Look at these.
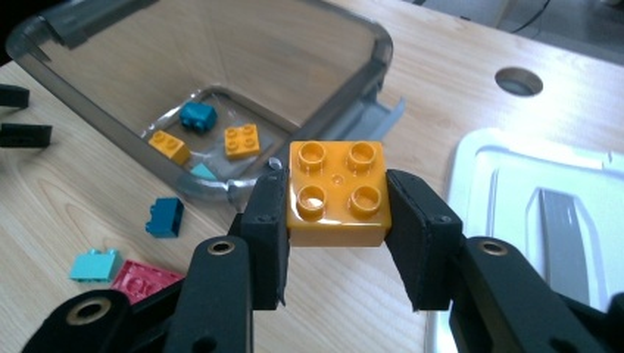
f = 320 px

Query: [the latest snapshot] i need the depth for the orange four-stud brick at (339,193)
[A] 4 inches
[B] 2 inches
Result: [A]
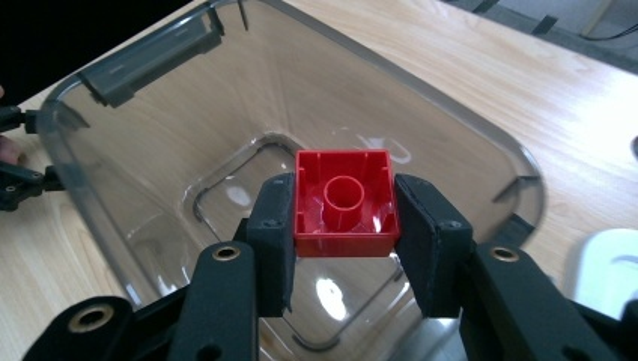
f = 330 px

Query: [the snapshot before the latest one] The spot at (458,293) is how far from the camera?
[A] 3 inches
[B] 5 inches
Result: [A]
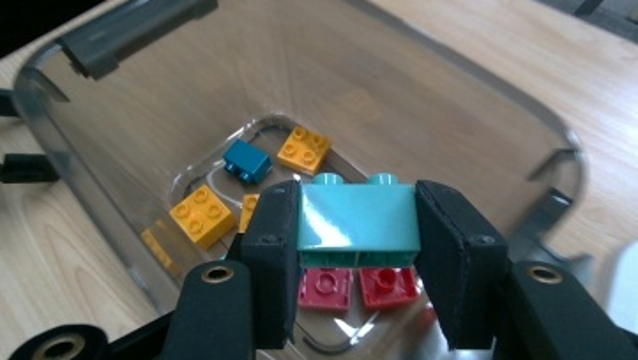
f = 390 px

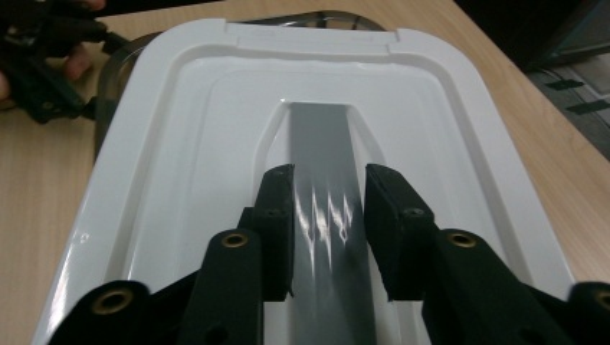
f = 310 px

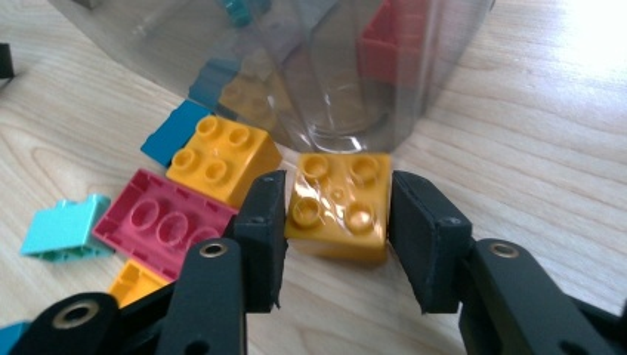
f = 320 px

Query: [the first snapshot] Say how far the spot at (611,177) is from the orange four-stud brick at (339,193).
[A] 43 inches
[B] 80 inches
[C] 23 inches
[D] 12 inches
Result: [D]
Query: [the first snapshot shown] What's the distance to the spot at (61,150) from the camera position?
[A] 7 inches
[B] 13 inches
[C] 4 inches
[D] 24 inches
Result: [B]
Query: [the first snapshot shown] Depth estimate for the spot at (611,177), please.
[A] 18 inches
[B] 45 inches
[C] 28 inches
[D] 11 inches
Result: [D]
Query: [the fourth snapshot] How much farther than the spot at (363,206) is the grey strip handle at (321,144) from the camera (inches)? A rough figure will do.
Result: 1 inch
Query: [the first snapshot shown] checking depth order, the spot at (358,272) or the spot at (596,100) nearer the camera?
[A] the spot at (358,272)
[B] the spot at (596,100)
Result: [A]
